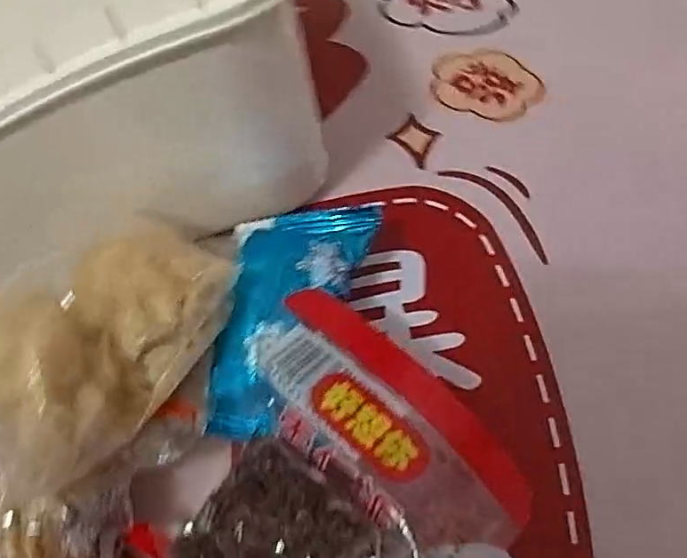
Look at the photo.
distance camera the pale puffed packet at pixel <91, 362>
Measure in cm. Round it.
12 cm.
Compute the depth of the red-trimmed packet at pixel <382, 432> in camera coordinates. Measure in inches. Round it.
5 in.
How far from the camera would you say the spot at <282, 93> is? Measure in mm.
157 mm.
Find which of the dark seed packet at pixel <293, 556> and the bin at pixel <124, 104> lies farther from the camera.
The bin.
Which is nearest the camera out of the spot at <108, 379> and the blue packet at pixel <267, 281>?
The spot at <108, 379>.
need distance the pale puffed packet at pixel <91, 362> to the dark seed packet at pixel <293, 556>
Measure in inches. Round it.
3 in.
